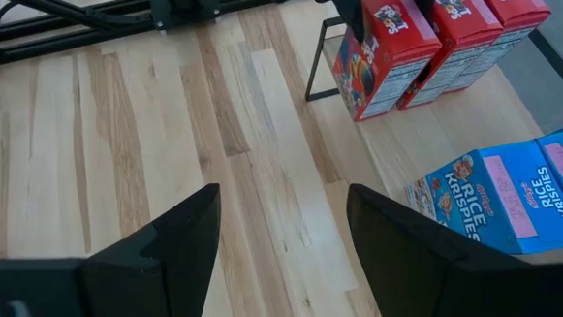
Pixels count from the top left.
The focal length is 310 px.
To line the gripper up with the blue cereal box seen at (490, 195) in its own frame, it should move 14.9 cm to the right and 5.1 cm down.
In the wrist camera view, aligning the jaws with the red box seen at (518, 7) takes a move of 21.2 cm to the right and 7.2 cm up.
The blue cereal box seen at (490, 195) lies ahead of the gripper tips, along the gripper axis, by 9.0 cm.
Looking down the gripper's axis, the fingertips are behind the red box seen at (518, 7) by 19.2 cm.
